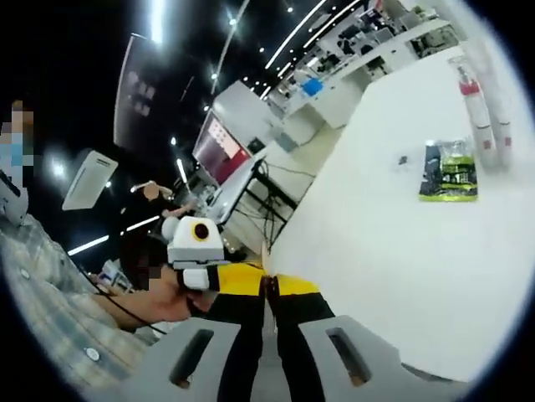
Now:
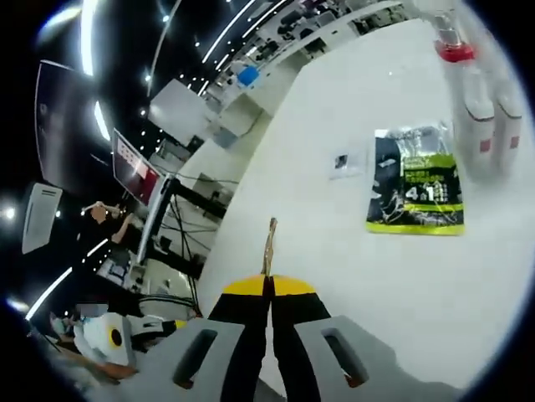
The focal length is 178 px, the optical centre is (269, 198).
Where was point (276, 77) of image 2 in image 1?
[341, 91]
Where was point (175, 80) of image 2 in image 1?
[239, 82]
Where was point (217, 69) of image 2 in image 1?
[279, 76]
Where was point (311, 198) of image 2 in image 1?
[381, 183]
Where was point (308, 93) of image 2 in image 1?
[376, 109]
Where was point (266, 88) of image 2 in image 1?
[330, 100]
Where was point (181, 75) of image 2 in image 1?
[245, 78]
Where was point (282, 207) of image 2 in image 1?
[358, 190]
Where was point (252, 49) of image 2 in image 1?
[313, 60]
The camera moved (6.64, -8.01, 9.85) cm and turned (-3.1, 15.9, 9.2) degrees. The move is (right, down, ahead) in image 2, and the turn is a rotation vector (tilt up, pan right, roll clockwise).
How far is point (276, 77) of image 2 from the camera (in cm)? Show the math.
Same point in image 1: (341, 91)
Lens distortion: too large to triangulate
Depth by eye ≈ 227.0 cm
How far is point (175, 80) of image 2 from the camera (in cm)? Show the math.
Same point in image 1: (239, 82)
Lens distortion: too large to triangulate
Depth by eye ≈ 360.1 cm
